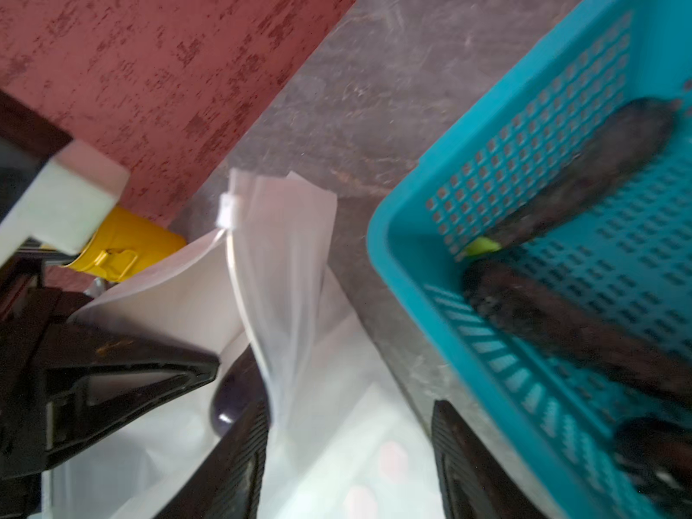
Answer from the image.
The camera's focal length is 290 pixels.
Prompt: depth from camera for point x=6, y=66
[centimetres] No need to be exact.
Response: 34 centimetres

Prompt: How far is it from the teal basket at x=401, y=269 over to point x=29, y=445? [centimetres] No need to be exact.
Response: 18 centimetres

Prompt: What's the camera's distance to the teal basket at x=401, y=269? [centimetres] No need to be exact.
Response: 17 centimetres

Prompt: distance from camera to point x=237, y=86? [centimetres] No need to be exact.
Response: 50 centimetres

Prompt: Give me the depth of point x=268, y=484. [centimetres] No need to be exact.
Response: 27 centimetres

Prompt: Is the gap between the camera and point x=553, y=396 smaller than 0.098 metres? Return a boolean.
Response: False

